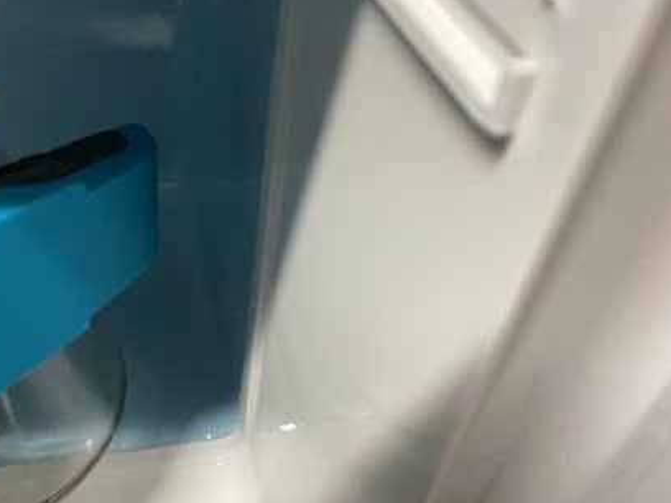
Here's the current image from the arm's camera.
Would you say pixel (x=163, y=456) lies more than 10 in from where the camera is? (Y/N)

N

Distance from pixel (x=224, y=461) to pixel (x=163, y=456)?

about 0.6 in

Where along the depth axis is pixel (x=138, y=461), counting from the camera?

about 6.9 in

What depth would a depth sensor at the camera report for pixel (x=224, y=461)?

about 7.1 in

